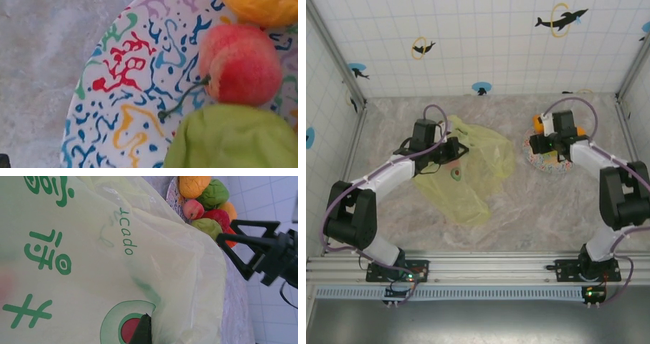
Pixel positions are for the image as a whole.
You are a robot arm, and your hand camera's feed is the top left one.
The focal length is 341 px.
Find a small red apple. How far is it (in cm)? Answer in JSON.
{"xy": [244, 66], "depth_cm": 15.0}
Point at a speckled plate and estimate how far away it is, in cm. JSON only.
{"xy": [131, 99], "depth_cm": 18.8}
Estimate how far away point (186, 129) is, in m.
0.148
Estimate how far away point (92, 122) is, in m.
0.182
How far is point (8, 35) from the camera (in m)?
0.211
